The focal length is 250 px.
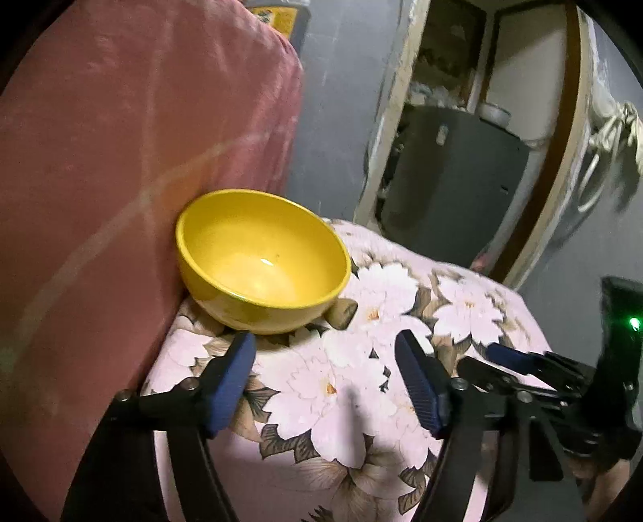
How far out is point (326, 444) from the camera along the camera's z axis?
12.5 cm

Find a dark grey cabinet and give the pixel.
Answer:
[449,180]

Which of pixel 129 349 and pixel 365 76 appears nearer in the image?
pixel 129 349

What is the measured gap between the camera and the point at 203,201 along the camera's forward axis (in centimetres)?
17.8

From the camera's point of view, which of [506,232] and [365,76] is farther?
[506,232]

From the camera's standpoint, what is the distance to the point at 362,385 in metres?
0.173

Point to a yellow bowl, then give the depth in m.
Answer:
[261,261], 0.245 m

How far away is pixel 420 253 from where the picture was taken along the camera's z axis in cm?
116.5

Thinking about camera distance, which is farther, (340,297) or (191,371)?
(340,297)

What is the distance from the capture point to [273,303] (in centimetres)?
13.5

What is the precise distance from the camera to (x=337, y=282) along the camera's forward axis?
0.631 ft

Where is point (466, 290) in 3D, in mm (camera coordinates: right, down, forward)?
(174, 24, 261)

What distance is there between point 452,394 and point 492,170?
47.34 inches

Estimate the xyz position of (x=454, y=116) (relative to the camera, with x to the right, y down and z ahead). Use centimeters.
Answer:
(55.0, -64.4, 77.5)

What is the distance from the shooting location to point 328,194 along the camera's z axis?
2.034 ft

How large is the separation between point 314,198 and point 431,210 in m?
0.643

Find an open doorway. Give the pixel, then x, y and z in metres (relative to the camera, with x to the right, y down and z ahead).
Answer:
[474, 133], at (0.640, -0.579, 0.773)

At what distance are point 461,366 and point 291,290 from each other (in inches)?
6.46

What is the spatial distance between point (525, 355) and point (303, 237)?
0.795 feet

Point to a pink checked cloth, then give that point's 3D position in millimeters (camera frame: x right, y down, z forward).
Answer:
[140, 140], at (-80, -57, 75)

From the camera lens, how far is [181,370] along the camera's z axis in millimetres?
138
